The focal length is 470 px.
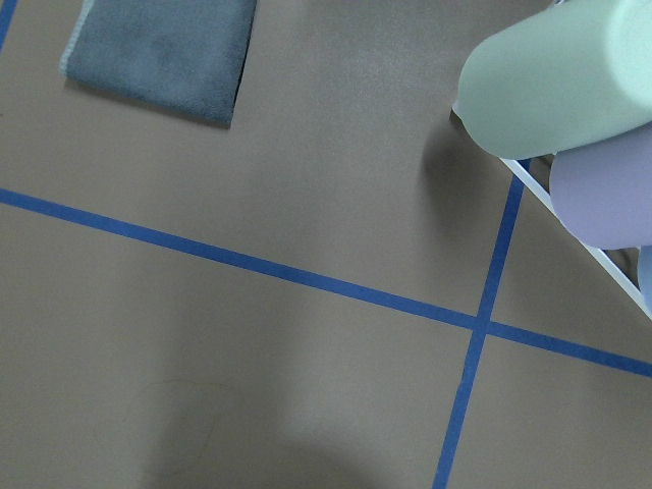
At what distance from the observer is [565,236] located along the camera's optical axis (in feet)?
1.13

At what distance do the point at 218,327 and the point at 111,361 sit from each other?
0.08m

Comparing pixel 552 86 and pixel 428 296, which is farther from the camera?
pixel 428 296

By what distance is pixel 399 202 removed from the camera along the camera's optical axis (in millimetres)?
344

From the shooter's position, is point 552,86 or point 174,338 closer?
point 552,86

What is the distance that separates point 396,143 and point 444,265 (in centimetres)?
9.6

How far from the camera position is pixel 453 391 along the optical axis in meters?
0.34

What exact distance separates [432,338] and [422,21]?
23.4 cm

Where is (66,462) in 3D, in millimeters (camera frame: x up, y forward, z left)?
(-155, 332, 184)

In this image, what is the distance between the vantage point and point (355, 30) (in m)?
0.35

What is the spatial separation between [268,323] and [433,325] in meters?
0.12

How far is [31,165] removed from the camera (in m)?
0.34

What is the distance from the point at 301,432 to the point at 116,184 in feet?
0.73

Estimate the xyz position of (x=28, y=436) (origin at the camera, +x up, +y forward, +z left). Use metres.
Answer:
(-0.137, 0.332, 0.212)

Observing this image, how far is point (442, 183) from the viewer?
0.34 meters

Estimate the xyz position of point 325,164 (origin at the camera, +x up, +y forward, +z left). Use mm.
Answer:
(57, 345, 1)

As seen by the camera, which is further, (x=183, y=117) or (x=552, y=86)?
(x=183, y=117)

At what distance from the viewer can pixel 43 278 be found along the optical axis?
1.108 ft

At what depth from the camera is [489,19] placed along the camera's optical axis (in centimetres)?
35.1

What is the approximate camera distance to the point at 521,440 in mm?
338

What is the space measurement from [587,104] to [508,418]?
0.23m
